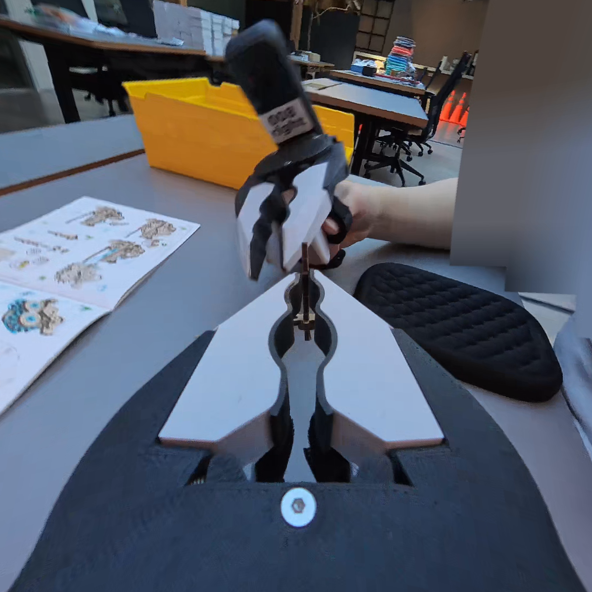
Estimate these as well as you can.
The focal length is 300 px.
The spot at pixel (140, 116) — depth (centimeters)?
around 41.4 centimeters

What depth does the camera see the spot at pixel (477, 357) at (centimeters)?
around 22.9 centimeters

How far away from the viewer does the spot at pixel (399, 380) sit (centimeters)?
around 7.6 centimeters

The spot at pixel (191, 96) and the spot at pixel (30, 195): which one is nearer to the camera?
the spot at pixel (30, 195)

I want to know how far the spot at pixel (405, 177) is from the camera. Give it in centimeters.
around 318.3 centimeters

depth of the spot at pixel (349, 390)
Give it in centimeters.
around 7.4 centimeters

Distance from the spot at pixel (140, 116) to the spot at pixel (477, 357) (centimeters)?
around 49.3 centimeters

